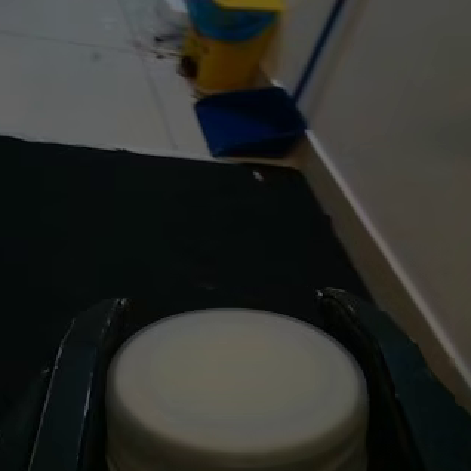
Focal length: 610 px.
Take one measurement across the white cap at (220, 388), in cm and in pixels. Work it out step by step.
Actual span ≈ 3.3 cm
Edge pixels: (108, 388), (365, 388)
Span in the image = 365 − 108 = 257 px
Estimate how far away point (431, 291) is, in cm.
108.3
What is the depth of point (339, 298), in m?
0.10
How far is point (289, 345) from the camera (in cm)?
8.2
